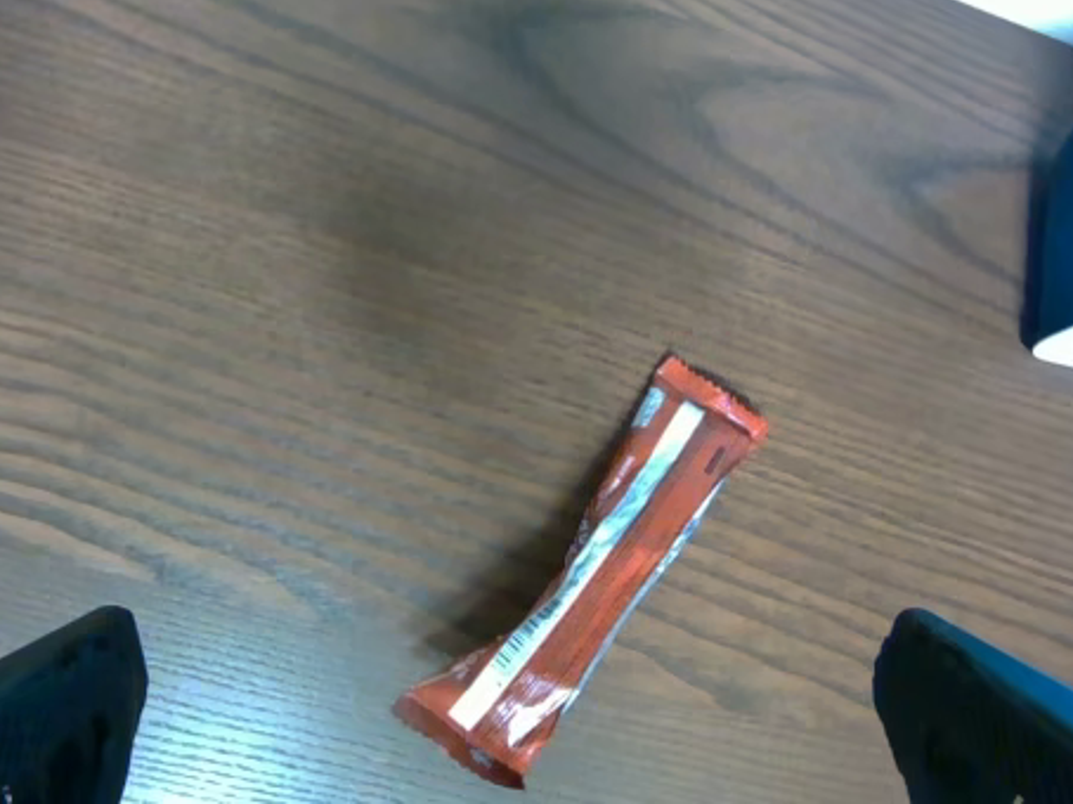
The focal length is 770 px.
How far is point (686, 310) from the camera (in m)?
0.33
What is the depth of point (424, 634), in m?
0.29
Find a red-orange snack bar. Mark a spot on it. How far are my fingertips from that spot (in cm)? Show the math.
Where the fingertips would meet: pixel (501, 651), depth ≈ 9.5 cm
Red-orange snack bar: pixel (490, 708), depth ≈ 25.7 cm
Forward = object depth - fingertip depth = 25.7 - 9.5 = 16.2 cm
Right of the fingertips ≈ -0.5 cm
Down from the fingertips ≈ 7.6 cm
Total distance = √(forward² + right² + down²) = √(16.2² + (-0.5)² + 7.6²) = 17.9 cm
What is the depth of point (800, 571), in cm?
32.1
